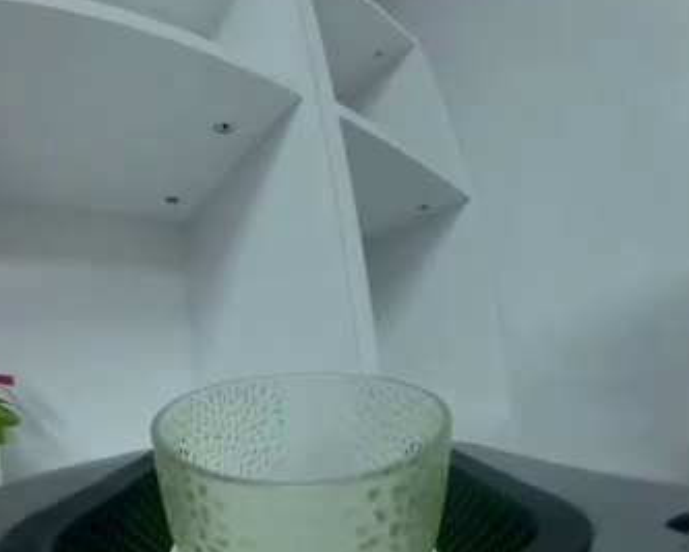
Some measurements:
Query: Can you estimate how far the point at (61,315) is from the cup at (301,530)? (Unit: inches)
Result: Around 12.5 in.
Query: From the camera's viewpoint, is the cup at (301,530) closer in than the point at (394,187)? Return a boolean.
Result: True
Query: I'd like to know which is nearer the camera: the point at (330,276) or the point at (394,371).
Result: The point at (330,276).
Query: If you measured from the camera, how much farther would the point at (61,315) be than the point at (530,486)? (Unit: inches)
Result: Around 6.2 in.
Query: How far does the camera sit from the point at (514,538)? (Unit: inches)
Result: Around 2.6 in.
